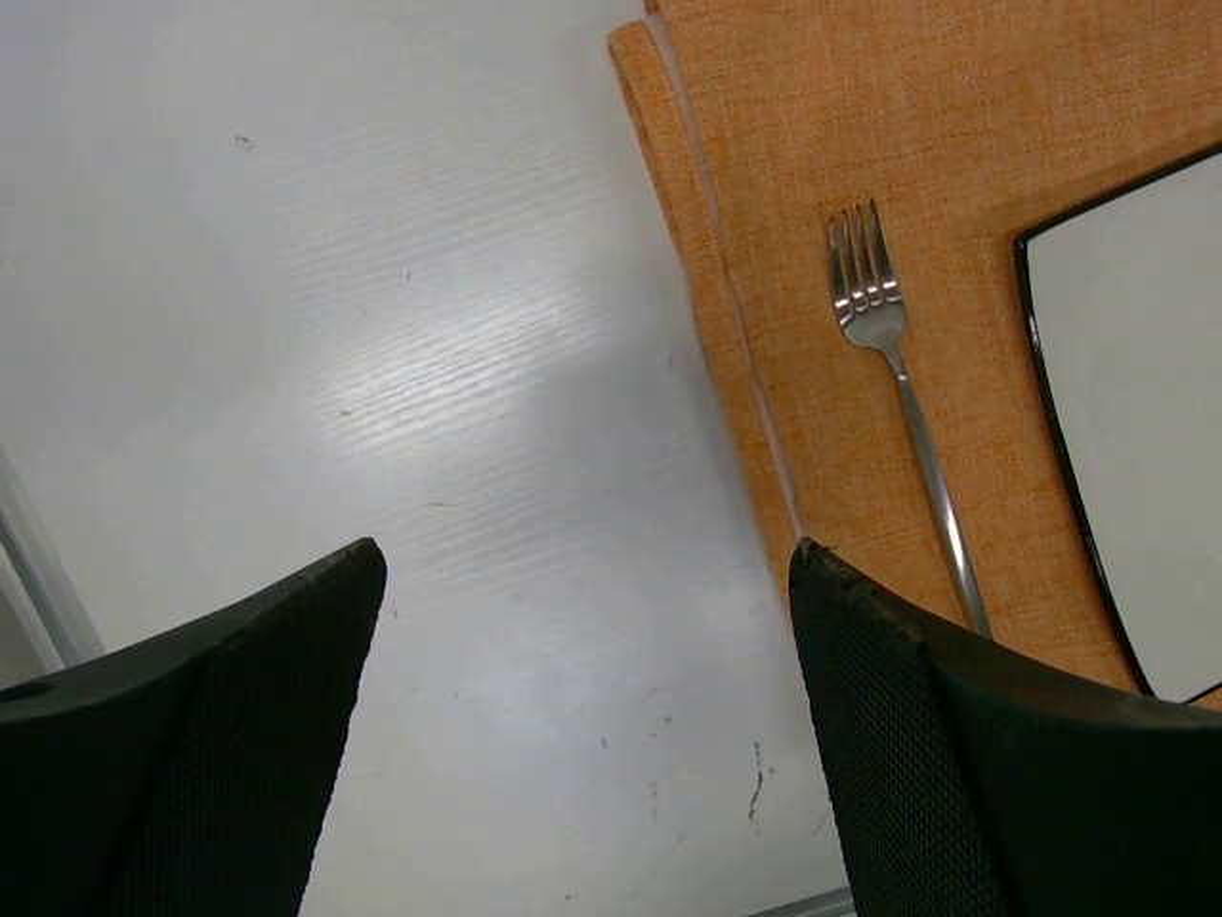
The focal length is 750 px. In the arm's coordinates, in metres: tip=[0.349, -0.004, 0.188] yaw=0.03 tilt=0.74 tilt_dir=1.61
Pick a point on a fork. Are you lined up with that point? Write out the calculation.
Fork: pixel (867, 300)
Where the gripper would land if lowered straight down: (603, 446)
Offset right in the picture ≈ 0.106 m
Offset up in the picture ≈ 0.060 m
Picture right, in the arm's axes = (cos(yaw), sin(yaw)) = (cos(0.03), sin(0.03)) = (1.000, 0.030)
Picture up, in the arm's axes = (-sin(yaw), cos(yaw)) = (-0.030, 1.000)
Move = offset right × picture right + offset up × picture up = 0.106 × (1.000, 0.030) + 0.060 × (-0.030, 1.000) = (0.104, 0.063) m
Target = tip + move = (0.349, -0.004) + (0.104, 0.063) = (0.453, 0.059) m
Distance to move = √(0.104² + 0.063²) = 0.122 m
Lined up (within 0.02 m)? 0.122 ≥ 0.02, so no
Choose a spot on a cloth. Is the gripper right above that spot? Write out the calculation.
Cloth: pixel (974, 115)
Where the gripper would land if lowered straight down: (603, 446)
Offset right in the picture ≈ 0.144 m
Offset up in the picture ≈ 0.131 m
Picture right, in the arm's axes = (cos(yaw), sin(yaw)) = (cos(0.03), sin(0.03)) = (1.000, 0.030)
Picture up, in the arm's axes = (-sin(yaw), cos(yaw)) = (-0.030, 1.000)
Move = offset right × picture right + offset up × picture up = 0.144 × (1.000, 0.030) + 0.131 × (-0.030, 1.000) = (0.140, 0.135) m
Target = tip + move = (0.349, -0.004) + (0.140, 0.135) = (0.489, 0.131) m
Distance to move = √(0.140² + 0.135²) = 0.194 m
Lined up (within 0.02 m)? 0.194 ≥ 0.02, so no
